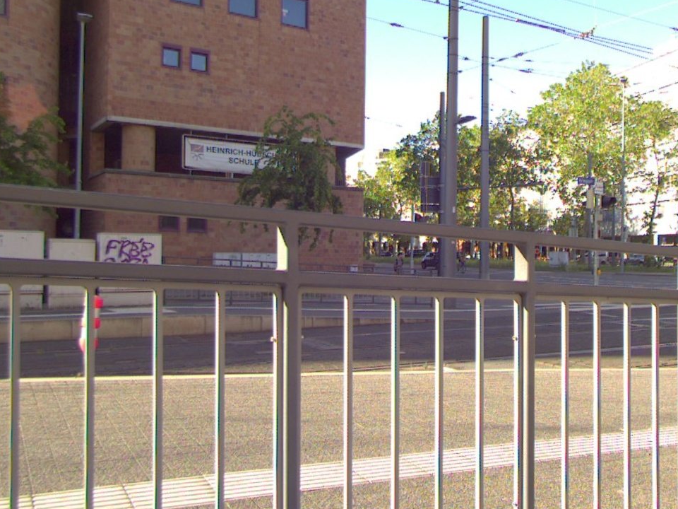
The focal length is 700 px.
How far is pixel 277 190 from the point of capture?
26324 millimetres

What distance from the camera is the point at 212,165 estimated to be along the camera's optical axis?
102ft

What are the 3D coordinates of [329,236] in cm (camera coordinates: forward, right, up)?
(3378, -41, 85)

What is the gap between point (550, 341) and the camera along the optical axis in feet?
33.5

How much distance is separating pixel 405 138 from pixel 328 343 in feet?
204

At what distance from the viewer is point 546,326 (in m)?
12.3

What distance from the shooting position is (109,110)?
94.0 feet

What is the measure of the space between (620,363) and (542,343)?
324cm

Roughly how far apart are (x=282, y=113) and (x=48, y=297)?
816 inches

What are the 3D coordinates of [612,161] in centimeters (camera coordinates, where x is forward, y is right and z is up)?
(6197, 2514, 821)

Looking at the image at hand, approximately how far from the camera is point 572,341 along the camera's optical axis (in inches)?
409

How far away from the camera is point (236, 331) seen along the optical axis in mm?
11459

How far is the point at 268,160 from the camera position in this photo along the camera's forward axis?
26370 mm

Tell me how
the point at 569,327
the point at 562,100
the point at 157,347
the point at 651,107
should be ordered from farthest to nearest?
1. the point at 562,100
2. the point at 651,107
3. the point at 569,327
4. the point at 157,347

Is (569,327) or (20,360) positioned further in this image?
(569,327)

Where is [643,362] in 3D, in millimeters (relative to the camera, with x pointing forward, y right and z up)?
(6884, 3097, -1057)

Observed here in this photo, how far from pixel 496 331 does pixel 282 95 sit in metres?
23.1

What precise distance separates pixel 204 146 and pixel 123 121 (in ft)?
11.1

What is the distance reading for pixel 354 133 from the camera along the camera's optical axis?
3434cm

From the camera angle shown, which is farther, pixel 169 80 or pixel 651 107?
pixel 651 107

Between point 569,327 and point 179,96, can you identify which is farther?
point 179,96

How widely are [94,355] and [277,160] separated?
17.9 m

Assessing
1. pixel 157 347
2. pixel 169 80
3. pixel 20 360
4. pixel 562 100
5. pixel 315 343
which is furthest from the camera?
pixel 562 100
